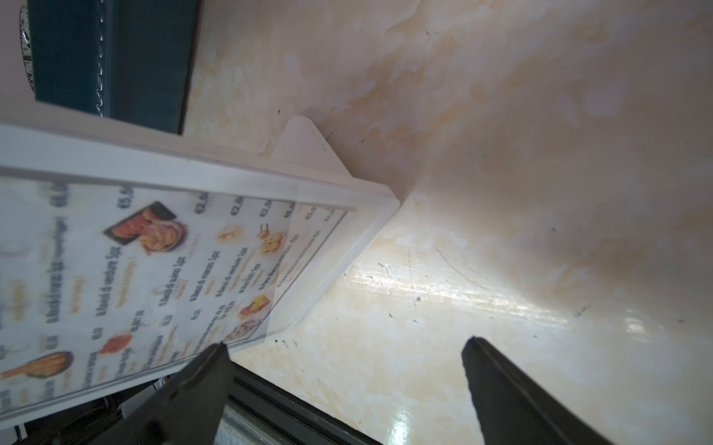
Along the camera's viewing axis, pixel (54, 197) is 6 centimetres out.
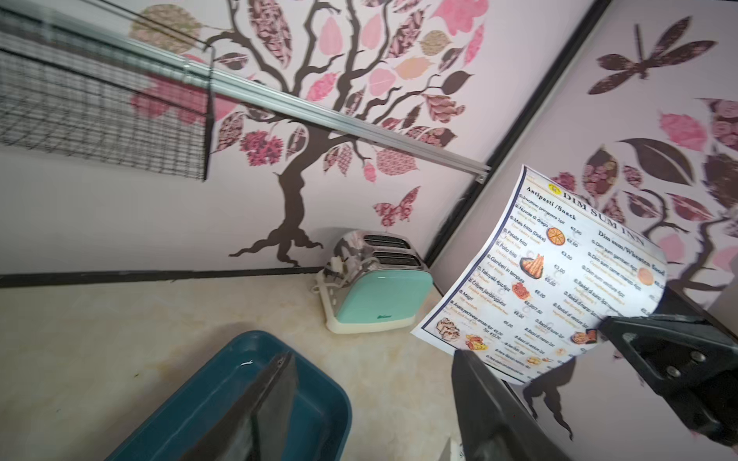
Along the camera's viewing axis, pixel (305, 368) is 50 centimetres out.
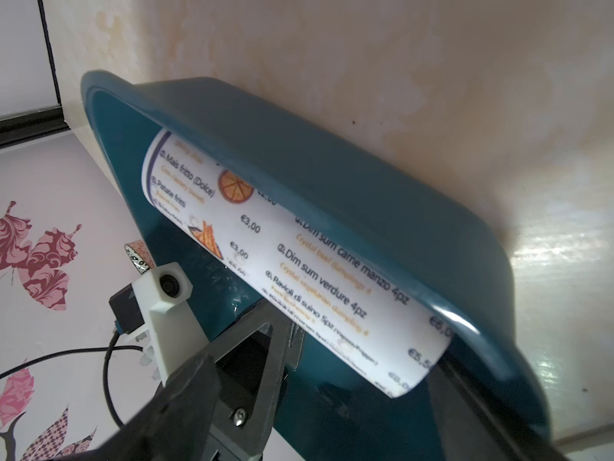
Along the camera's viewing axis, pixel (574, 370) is 12 centimetres out.
